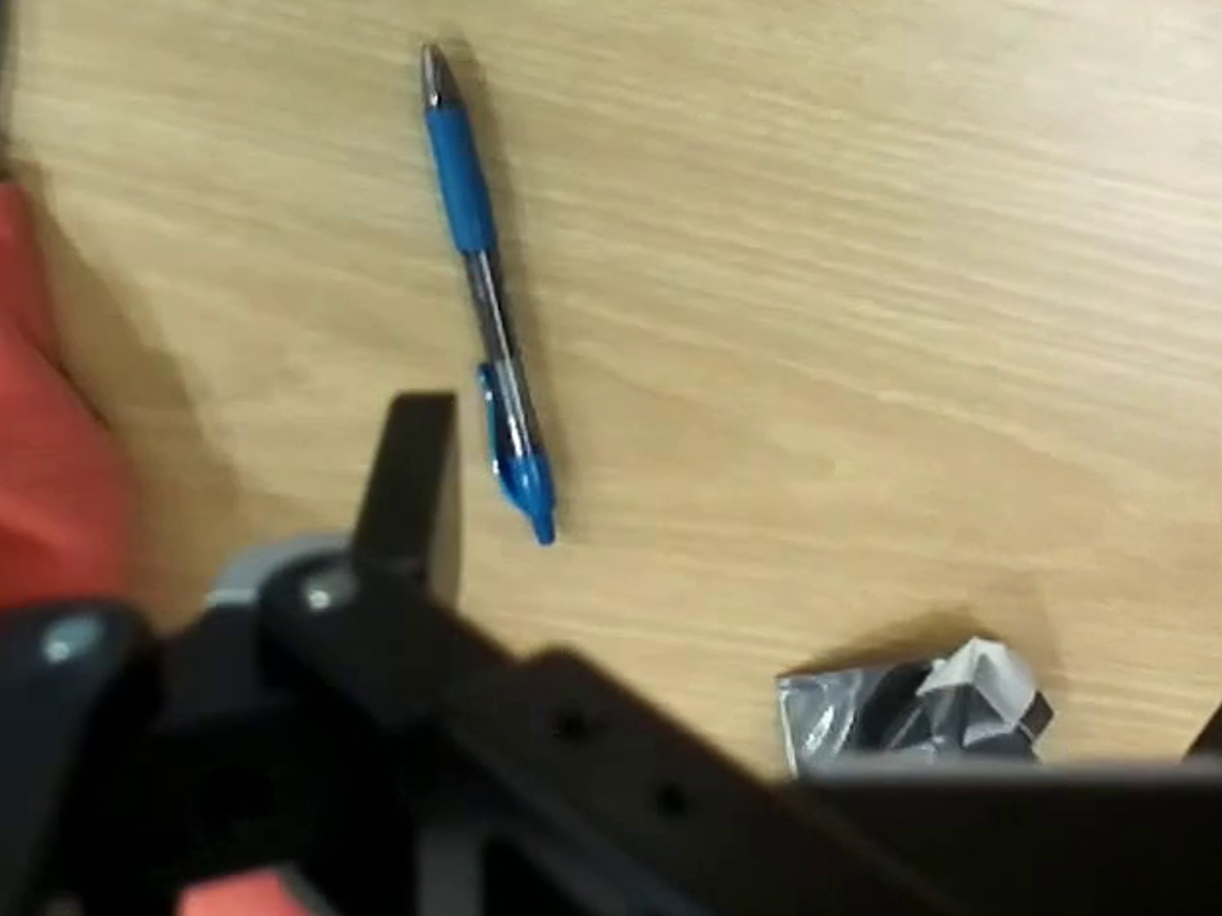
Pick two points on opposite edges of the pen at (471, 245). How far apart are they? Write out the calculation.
Actual size: about 13.8 cm
Opposite edges: (426, 45), (538, 543)
Size in pixels = sqrt((538 - 426)^2 + (543 - 45)^2) = 510 px
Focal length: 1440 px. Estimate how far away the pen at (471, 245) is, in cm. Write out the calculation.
Depth = focal length * actual size / size in pixels = 1440 * 13.8 / 510 = 39.0 cm
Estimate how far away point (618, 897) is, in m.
0.080
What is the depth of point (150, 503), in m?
0.406
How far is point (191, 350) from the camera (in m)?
0.392
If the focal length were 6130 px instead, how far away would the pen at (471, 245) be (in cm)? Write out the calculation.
Depth = focal length * actual size / size in pixels = 6130 * 13.8 / 510 = 165.9 cm
